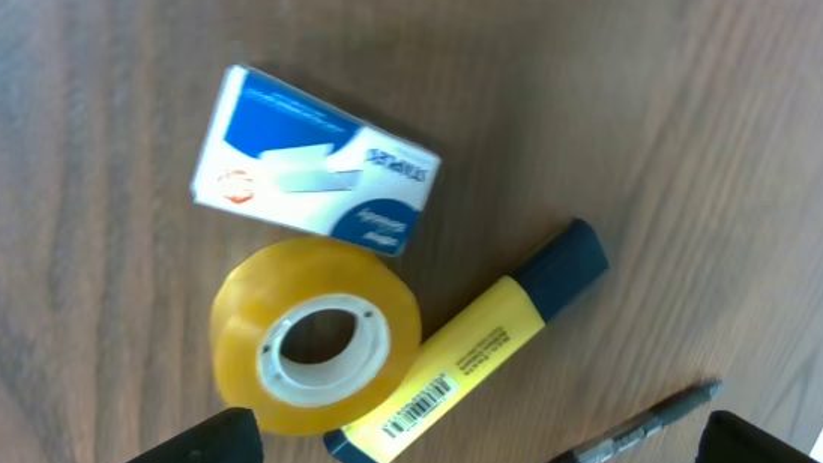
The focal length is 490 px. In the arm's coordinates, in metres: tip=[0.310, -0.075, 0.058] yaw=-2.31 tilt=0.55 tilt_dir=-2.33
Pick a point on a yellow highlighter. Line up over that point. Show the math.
Yellow highlighter: at (466, 351)
Spot straight below the gripper: (376, 314)
Gap right in the image ≈ 0.030 m
Gap up in the image ≈ -0.025 m
Image right, in the arm's axes = (cos(yaw), sin(yaw)) = (cos(-2.31), sin(-2.31)) = (-0.674, -0.739)
Image up, in the arm's axes = (-sin(yaw), cos(yaw)) = (0.739, -0.674)
Move = gap right * image right + gap up * image up = 0.030 * (-0.674, -0.739) + (-0.025) * (0.739, -0.674) = (-0.039, -0.005) m
Goal = tip + move = (0.310, -0.075) + (-0.039, -0.005) = (0.271, -0.080) m
Length of the move = sqrt((-0.039)^2 + (-0.005)^2) = 0.039 m
Already lined up (within 0.02 m)? 0.039 >= 0.02, so no
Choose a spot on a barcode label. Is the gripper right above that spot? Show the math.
Barcode label: at (439, 390)
Spot straight below the gripper: (376, 314)
Gap right in the image ≈ 0.019 m
Gap up in the image ≈ -0.038 m
Image right, in the arm's axes = (cos(yaw), sin(yaw)) = (cos(-2.31), sin(-2.31)) = (-0.674, -0.739)
Image up, in the arm's axes = (-sin(yaw), cos(yaw)) = (0.739, -0.674)
Move = gap right * image right + gap up * image up = 0.019 * (-0.674, -0.739) + (-0.038) * (0.739, -0.674) = (-0.041, 0.012) m
Goal = tip + move = (0.310, -0.075) + (-0.041, 0.012) = (0.269, -0.063) m
Length of the move = sqrt((-0.041)^2 + 0.012^2) = 0.043 m
Lined up (within 0.02 m)? 0.043 >= 0.02, so no
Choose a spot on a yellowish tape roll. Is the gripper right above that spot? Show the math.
Yellowish tape roll: at (313, 275)
Spot straight below the gripper: (376, 314)
Gap right in the image ≈ -0.014 m
Gap up in the image ≈ 0.014 m
Image right, in the arm's axes = (cos(yaw), sin(yaw)) = (cos(-2.31), sin(-2.31)) = (-0.674, -0.739)
Image up, in the arm's axes = (-sin(yaw), cos(yaw)) = (0.739, -0.674)
Move = gap right * image right + gap up * image up = -0.014 * (-0.674, -0.739) + 0.014 * (0.739, -0.674) = (0.020, 0.001) m
Goal = tip + move = (0.310, -0.075) + (0.020, 0.001) = (0.330, -0.074) m
Length of the move = sqrt(0.020^2 + 0.001^2) = 0.02002 m
Lined up (within 0.02 m)? 0.02002 >= 0.02, so no
